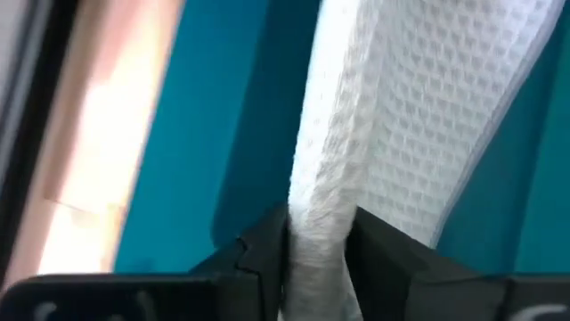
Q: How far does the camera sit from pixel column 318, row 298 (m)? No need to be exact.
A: 0.08
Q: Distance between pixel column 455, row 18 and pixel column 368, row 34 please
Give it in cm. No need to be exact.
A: 8
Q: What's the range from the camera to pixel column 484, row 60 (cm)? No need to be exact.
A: 13
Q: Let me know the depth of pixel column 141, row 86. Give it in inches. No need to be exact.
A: 7
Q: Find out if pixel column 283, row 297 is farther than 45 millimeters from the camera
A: Yes.
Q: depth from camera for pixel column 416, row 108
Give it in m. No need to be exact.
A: 0.13
